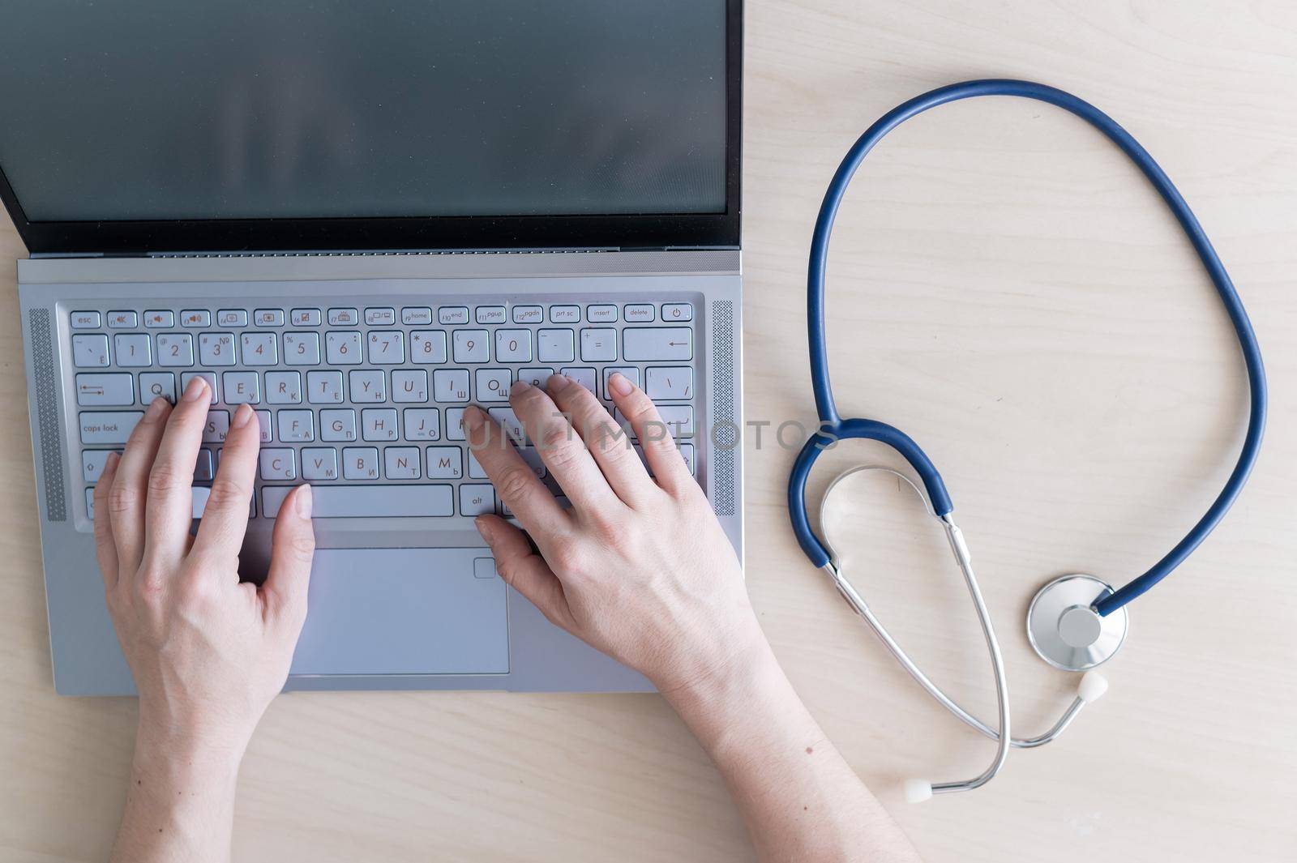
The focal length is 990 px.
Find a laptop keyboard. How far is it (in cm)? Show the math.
Location: (370, 390)
Opposite edges: (79, 400), (691, 374)
Size in pixels = sqrt((691 - 79)**2 + (400 - 374)**2) = 613 px
True size ~ 27.9 cm
Distance = focal length * true size / size in pixels = 990 * 27.9 / 613 = 45.1 cm
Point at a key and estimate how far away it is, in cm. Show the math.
Location: (370, 501)
Opposite edges: (263, 501), (453, 501)
Size in pixels = 453 - 263 = 190 px
True size ~ 8.7 cm
Distance = focal length * true size / size in pixels = 990 * 8.7 / 190 = 45.3 cm
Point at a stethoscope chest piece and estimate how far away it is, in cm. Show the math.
Location: (1074, 623)
Opposite edges: (1035, 596), (1115, 652)
Size in pixels = sqrt((1115 - 1035)**2 + (652 - 596)**2) = 98 px
True size ~ 4.6 cm
Distance = focal length * true size / size in pixels = 990 * 4.6 / 98 = 46.5 cm
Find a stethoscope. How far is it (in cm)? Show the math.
Location: (1074, 597)
Opposite edges: (996, 79), (1002, 763)
Size in pixels = sqrt((1002 - 996)**2 + (763 - 79)**2) = 684 px
True size ~ 31.4 cm
Distance = focal length * true size / size in pixels = 990 * 31.4 / 684 = 45.4 cm
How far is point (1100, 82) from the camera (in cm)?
46.0
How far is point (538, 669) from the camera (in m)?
0.467
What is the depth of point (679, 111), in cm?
42.2
